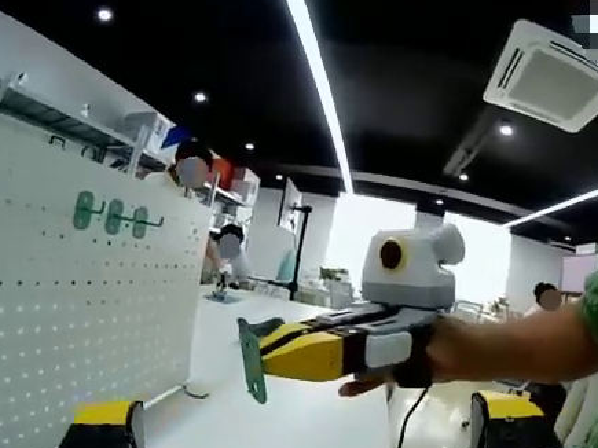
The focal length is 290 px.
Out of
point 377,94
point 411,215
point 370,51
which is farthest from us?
point 411,215

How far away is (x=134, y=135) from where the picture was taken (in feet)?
8.31

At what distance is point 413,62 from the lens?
7.145 feet

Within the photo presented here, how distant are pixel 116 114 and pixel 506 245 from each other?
22.805 feet

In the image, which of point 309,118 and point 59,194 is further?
point 309,118

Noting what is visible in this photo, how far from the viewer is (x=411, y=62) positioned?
218.2 cm

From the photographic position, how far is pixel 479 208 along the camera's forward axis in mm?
5187

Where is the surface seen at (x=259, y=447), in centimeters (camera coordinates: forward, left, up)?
(35.2, 6.5, -34.4)

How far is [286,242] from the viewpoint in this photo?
7.655ft

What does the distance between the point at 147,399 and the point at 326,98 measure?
2.67 m

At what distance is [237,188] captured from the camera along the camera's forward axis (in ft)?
16.59

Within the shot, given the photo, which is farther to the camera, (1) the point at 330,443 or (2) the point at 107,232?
(1) the point at 330,443

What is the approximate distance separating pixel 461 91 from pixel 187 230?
2.87 m

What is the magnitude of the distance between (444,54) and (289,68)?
5.059 feet

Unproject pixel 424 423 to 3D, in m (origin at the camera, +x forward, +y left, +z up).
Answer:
(1.756, -1.015, -1.560)

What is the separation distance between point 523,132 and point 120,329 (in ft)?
12.20

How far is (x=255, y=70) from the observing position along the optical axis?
9.428 ft

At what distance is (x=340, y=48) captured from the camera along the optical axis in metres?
2.27

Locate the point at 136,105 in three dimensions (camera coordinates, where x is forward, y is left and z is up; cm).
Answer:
(285.6, 189.1, 147.4)

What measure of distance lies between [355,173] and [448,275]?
515.7 centimetres

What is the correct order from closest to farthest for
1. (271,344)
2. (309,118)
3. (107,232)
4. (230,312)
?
(271,344)
(107,232)
(230,312)
(309,118)

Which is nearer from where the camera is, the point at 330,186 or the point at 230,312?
the point at 230,312

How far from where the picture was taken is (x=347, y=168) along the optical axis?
452.9 cm
